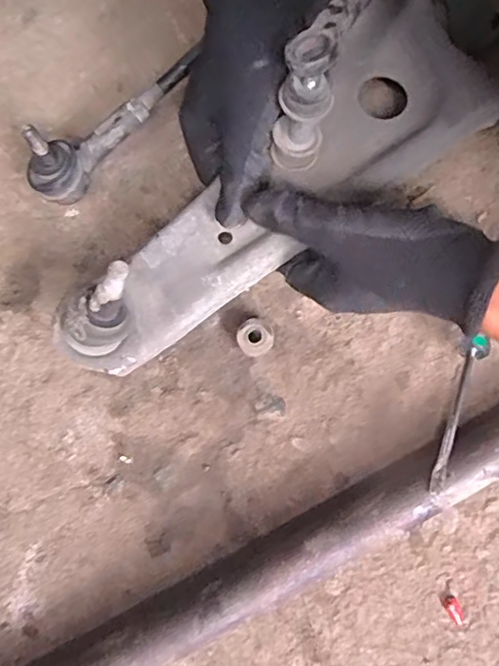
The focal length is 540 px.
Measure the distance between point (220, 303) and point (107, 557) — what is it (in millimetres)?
184

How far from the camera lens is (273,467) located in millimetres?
375

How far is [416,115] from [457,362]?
0.597 feet

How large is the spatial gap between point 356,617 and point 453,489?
10.4 centimetres

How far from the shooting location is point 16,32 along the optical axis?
0.46 meters

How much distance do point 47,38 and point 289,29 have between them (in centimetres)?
23.8

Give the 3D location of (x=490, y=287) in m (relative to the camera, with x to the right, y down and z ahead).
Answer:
(0.121, -0.023, 0.271)

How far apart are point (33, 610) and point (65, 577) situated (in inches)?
1.03

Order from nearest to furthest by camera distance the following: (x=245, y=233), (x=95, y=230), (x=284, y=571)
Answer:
(x=284, y=571)
(x=245, y=233)
(x=95, y=230)

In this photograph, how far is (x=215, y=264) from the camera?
358 millimetres

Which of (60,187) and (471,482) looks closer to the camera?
(471,482)

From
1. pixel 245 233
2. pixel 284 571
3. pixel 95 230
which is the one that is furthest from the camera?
pixel 95 230

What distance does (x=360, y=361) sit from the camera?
1.293 feet

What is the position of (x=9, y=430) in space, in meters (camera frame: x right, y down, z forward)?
(-0.168, 0.068, 0.382)

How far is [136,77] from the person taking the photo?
0.45m

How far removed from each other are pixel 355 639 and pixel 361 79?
39.3 cm

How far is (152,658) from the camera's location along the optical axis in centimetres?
31.4

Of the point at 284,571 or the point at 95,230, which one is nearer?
the point at 284,571

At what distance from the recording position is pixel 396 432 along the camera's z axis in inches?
14.99

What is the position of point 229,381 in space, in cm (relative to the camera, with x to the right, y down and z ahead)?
(-1.4, 3.5, 39.2)

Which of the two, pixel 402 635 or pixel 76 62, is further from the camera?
pixel 76 62

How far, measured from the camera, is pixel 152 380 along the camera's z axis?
15.40 inches

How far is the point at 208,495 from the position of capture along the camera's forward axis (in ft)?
1.22
